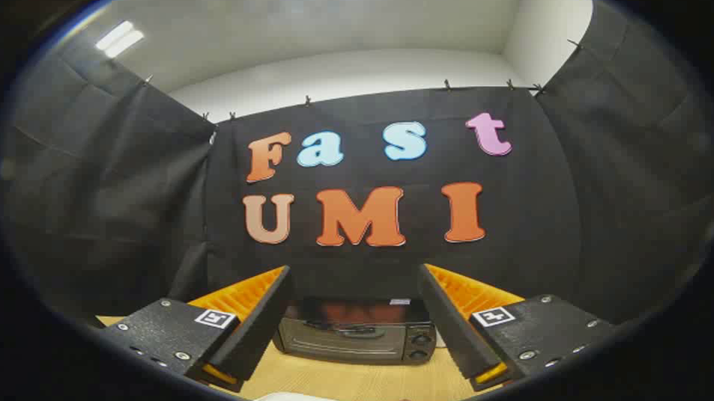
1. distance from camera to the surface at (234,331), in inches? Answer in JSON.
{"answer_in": 2.8}
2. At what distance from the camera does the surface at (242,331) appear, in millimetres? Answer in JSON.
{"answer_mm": 73}
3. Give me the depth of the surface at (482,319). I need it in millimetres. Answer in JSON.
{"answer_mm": 71}
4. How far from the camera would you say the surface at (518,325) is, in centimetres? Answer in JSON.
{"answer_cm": 6.0}
